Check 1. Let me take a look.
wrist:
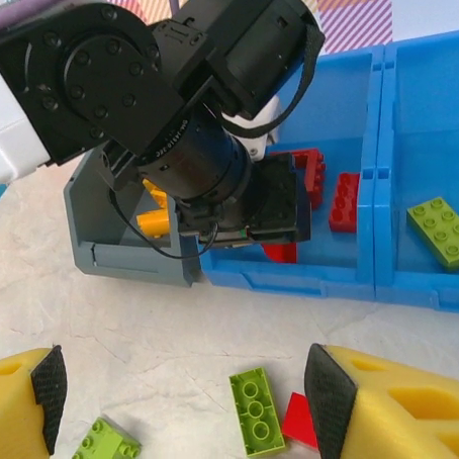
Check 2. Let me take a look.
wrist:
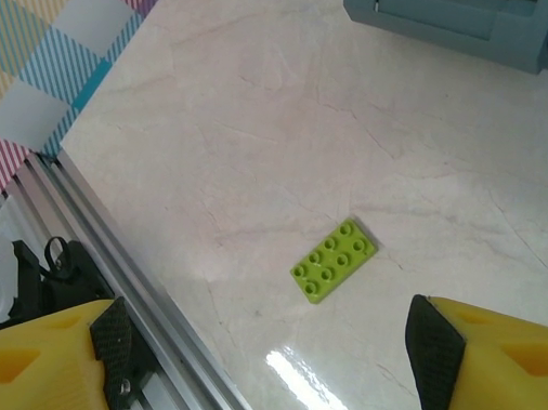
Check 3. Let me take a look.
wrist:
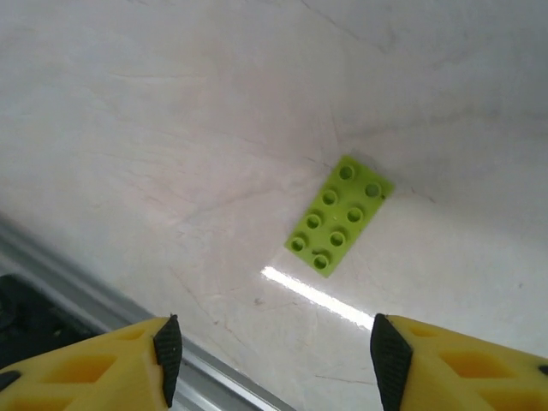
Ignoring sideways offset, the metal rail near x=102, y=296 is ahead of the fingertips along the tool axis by 14.7 centimeters.
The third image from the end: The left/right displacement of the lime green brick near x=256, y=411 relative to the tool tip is 6.2 centimeters to the right.
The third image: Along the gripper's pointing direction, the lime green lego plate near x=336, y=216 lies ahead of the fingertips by 9.5 centimeters.
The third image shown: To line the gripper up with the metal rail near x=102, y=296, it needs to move 14.0 centimeters to the left.
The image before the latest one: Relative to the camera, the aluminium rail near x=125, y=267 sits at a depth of 44.5 centimeters.
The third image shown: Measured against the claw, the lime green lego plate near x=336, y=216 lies right.
